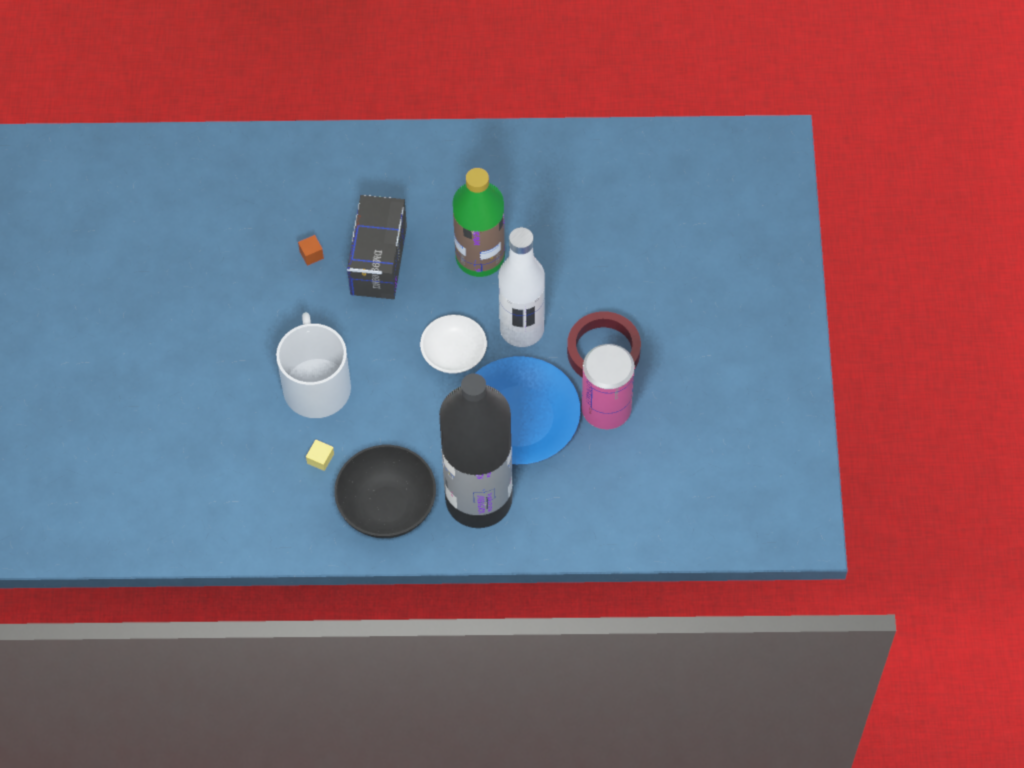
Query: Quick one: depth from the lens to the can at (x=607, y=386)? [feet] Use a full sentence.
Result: From the viewpoint of this photo, the can at (x=607, y=386) is 10.4ft away.
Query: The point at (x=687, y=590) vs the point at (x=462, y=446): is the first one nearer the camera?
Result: no
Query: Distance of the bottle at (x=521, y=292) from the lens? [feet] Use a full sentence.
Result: The distance from the camera to the bottle at (x=521, y=292) is 10.6ft.
